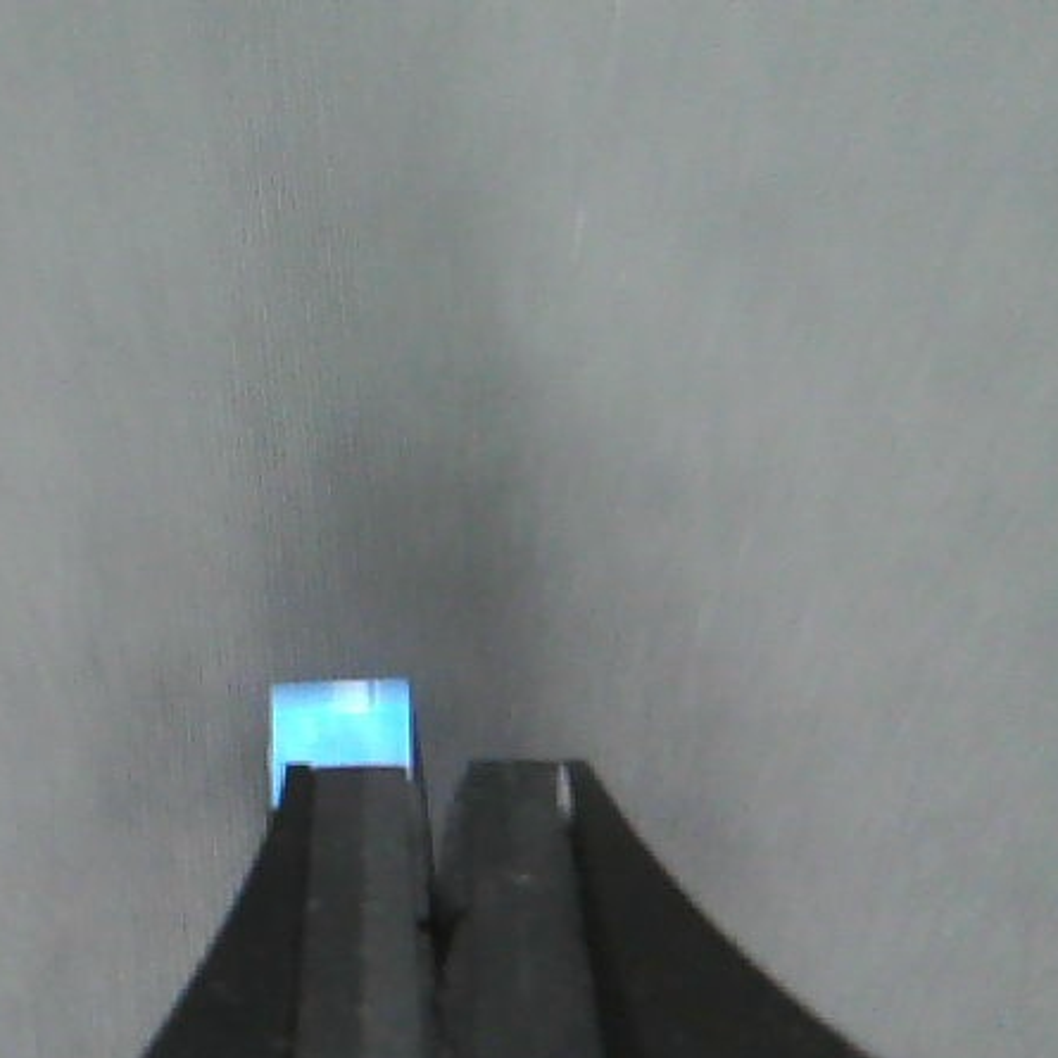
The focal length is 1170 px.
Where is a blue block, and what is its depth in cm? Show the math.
Location: (326, 723)
Edge pixels: (272, 745), (412, 739)
Apparent size = sqrt((412 - 272)^2 + (745 - 739)^2) = 140 px
Actual size: about 3.0 cm
Depth = focal length * actual size / apparent size = 1170 * 3.0 / 140 = 25.1 cm
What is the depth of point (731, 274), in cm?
32.5
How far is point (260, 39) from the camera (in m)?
0.341
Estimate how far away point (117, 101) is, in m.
0.335
